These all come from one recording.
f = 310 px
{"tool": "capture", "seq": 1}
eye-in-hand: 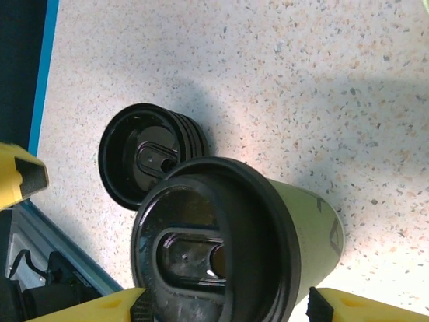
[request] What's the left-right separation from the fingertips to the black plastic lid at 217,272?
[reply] Left: 0.005 m
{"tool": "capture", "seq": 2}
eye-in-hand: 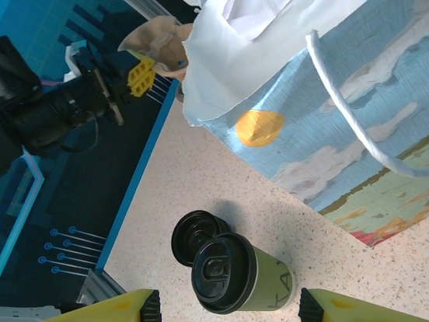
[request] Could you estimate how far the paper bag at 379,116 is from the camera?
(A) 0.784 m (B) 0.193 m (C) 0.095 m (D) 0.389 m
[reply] B
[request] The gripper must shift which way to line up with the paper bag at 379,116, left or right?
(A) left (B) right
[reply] B
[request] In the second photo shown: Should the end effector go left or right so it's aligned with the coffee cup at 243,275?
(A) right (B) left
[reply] A
